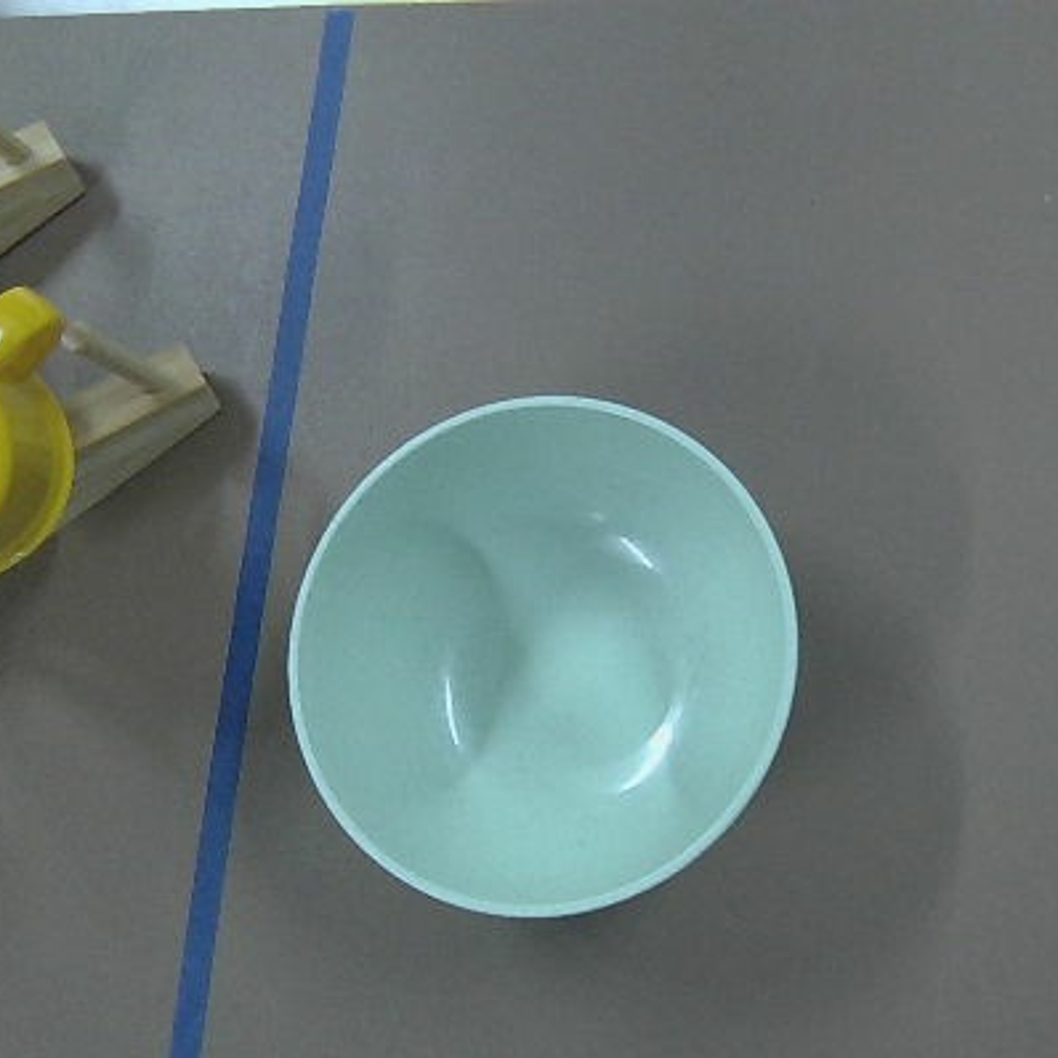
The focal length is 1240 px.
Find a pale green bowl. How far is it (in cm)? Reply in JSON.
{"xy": [543, 644], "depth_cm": 37.0}
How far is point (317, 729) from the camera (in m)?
0.33
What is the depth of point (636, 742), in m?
0.36
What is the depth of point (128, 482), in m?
0.41
